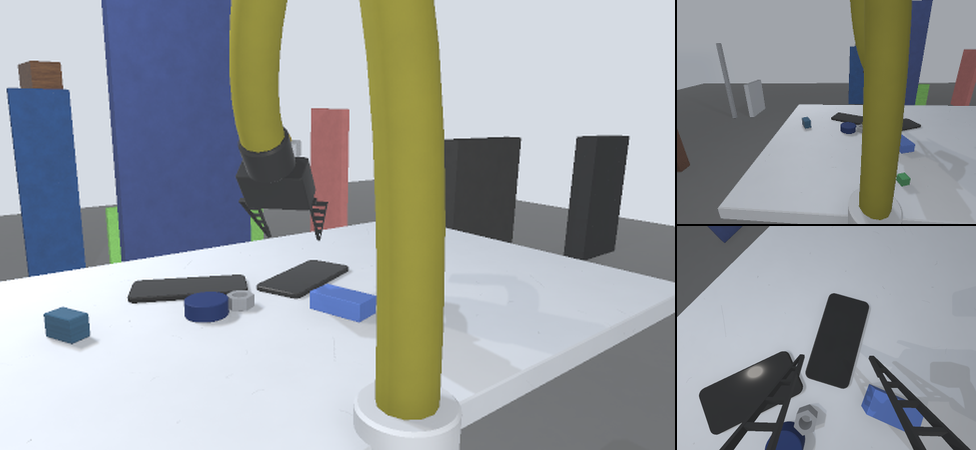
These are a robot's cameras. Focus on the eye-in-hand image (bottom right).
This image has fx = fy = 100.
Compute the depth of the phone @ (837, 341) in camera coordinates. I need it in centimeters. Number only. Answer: 17.8
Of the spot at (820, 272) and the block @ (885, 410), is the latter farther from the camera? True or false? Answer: False
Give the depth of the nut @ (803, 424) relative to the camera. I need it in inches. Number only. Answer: 6.4
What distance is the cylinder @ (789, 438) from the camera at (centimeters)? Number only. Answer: 15.0
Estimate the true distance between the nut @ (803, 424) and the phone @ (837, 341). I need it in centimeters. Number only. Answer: 14.6
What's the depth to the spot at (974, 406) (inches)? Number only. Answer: 6.9
